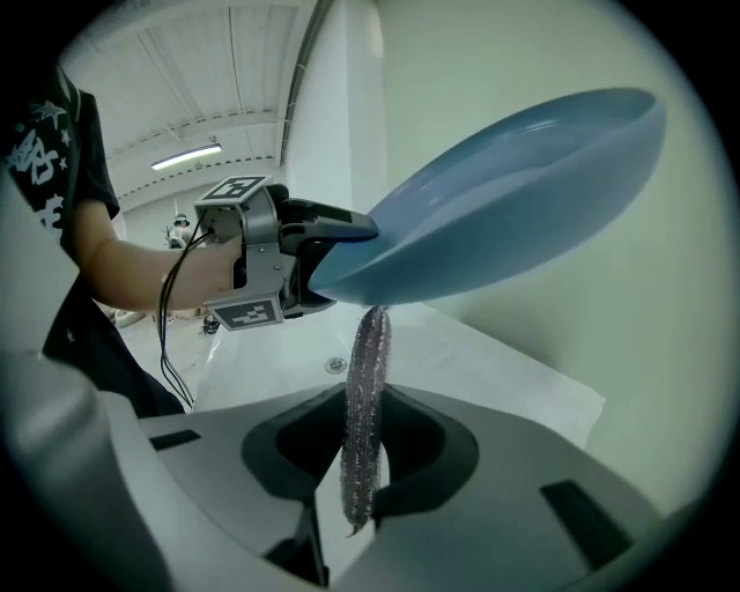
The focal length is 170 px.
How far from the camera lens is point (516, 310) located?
0.33 metres

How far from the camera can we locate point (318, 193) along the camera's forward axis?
3.202 ft

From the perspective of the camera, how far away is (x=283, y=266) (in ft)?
0.41

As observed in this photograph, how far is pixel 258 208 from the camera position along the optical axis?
122 mm

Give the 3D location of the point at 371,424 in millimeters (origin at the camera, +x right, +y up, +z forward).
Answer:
(3, -74, 87)

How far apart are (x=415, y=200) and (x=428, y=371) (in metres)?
0.28

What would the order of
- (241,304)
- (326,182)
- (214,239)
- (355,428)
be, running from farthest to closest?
1. (326,182)
2. (214,239)
3. (241,304)
4. (355,428)

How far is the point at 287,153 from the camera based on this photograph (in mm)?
2135

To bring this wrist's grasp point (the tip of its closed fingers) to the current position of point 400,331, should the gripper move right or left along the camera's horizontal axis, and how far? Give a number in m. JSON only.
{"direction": "right", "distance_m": 0.088}

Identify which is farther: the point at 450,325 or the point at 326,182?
the point at 326,182

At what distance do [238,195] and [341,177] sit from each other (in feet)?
2.16

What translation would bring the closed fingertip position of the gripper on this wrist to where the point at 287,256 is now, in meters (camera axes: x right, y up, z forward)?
(-0.059, 0.086, 0.029)

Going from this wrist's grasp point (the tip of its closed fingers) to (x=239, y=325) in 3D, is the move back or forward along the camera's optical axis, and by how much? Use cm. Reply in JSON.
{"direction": "forward", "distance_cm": 2.2}

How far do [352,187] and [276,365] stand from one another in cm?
66.6

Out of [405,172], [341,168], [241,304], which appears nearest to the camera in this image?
[241,304]

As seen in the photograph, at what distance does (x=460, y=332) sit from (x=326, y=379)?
0.36 metres

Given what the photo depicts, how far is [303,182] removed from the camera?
1.34 metres

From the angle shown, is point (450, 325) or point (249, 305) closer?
point (249, 305)

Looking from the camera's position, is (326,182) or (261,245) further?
(326,182)

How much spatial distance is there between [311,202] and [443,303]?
487mm

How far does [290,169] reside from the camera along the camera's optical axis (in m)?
1.90

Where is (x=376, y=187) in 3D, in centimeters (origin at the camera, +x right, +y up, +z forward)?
(3.9, 43.5, 63.4)

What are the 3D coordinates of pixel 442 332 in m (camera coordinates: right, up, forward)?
(0.164, -0.079, 0.357)

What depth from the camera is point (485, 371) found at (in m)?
0.27

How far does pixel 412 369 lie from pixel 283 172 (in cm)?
408.4

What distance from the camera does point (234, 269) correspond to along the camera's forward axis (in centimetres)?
12.2

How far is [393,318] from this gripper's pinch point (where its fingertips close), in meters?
0.35
